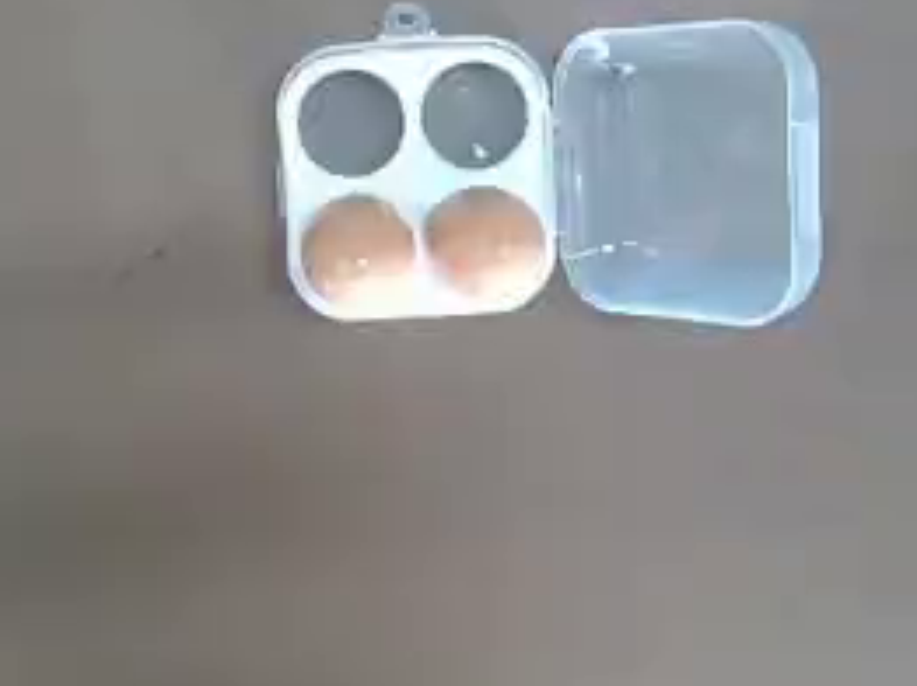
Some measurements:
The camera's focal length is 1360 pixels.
Is the brown egg near (488, 236)'s pixel column index in the image higher than the lid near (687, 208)'s?

no

Which one, the brown egg near (488, 236) or the lid, is not the leftmost of the two?

the lid

If you wanted to hide one of these under the other, which would go underneath, the lid or the brown egg near (488, 236)?

the brown egg

Which of the lid or the brown egg near (488, 236) would leave less free room in a box after being packed?

the lid

